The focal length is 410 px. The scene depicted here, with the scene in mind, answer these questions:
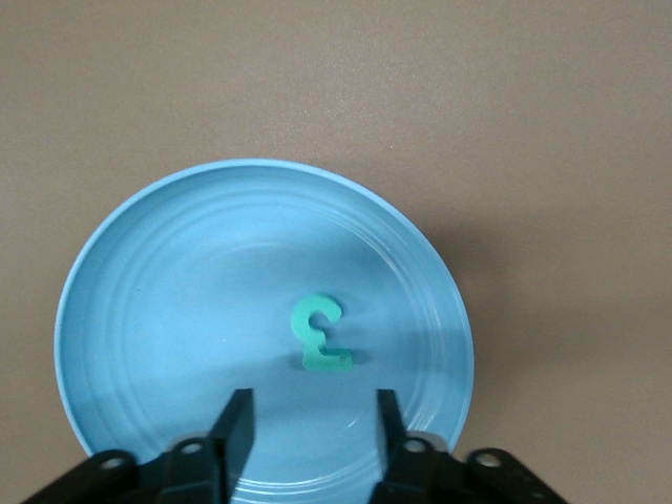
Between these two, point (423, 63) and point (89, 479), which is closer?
point (89, 479)

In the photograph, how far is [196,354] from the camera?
0.698ft

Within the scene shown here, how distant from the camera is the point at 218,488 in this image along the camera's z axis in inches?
4.25

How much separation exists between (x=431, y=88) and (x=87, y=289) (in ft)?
0.62

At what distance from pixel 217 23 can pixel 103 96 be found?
0.214ft

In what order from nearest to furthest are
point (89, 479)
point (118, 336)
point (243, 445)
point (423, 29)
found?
point (89, 479), point (243, 445), point (423, 29), point (118, 336)

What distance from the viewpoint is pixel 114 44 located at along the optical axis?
0.622ft

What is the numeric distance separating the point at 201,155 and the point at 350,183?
0.08 meters

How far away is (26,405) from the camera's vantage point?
22.4cm

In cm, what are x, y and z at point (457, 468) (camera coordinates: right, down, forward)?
(3.3, 5.9, 11.2)

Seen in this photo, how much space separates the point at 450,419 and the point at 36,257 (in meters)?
0.23

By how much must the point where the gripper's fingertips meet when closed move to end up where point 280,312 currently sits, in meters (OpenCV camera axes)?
(-0.019, -0.034, 0.043)

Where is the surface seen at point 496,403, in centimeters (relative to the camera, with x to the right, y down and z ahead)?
(8.4, 7.9, 21.8)

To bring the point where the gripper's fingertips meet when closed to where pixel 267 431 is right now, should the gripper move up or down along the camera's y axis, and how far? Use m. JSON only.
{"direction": "down", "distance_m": 0.032}

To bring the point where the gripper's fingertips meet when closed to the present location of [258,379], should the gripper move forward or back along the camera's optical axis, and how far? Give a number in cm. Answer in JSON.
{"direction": "forward", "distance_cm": 5.0}

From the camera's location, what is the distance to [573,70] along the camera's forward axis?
0.613 feet

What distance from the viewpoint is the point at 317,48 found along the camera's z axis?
18.8 centimetres

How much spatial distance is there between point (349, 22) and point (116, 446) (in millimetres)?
238

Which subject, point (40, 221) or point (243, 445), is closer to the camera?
point (243, 445)

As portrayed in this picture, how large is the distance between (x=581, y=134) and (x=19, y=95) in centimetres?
26.9

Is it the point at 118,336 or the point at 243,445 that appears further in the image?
the point at 118,336

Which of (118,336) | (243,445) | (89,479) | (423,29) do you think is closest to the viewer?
(89,479)

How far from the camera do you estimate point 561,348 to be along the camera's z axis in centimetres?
21.1

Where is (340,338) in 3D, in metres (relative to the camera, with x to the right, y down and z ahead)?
(0.001, 0.042, 0.209)

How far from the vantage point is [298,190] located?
18.6 cm

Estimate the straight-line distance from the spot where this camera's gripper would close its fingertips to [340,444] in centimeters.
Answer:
6.8

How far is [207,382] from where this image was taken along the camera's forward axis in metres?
0.21
